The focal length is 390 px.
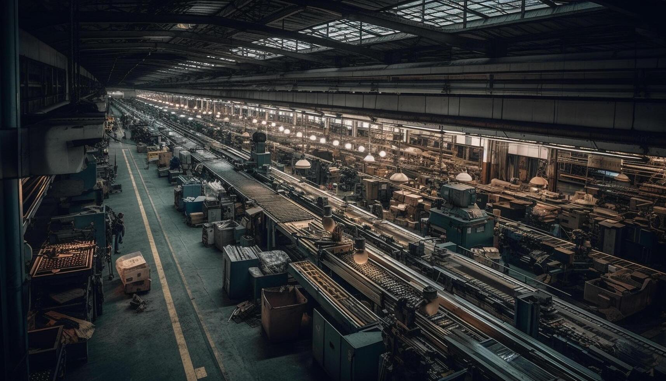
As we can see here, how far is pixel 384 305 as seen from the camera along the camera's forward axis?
5.18 metres

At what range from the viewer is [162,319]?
7.60m

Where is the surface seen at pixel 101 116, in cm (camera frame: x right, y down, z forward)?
(-258, -82, 437)

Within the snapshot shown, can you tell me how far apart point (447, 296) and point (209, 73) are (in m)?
17.8

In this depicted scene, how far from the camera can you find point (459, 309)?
4996 mm

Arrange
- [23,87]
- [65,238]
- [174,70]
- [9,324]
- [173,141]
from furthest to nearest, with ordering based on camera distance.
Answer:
[173,141] > [174,70] > [65,238] > [23,87] > [9,324]

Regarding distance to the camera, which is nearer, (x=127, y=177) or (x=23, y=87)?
(x=23, y=87)

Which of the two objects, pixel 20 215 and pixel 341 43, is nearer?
pixel 20 215

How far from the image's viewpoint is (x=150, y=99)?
2574 inches

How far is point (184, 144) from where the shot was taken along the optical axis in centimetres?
2333

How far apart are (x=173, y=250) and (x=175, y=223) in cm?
263

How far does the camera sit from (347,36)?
27.7 ft

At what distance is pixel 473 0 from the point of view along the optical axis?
5.43 m

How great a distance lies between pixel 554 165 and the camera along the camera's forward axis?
16.4m

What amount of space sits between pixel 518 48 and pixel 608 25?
1.93m

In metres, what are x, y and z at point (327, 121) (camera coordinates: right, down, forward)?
(-0.38, -5.13, 29.47)

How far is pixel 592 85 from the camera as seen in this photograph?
5602mm

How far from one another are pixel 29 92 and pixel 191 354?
6041mm

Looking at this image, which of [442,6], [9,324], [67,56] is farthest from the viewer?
[67,56]

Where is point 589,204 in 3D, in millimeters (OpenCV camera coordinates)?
(8832, 475, 13555)

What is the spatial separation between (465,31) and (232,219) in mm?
8317

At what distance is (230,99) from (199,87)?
6.27 meters
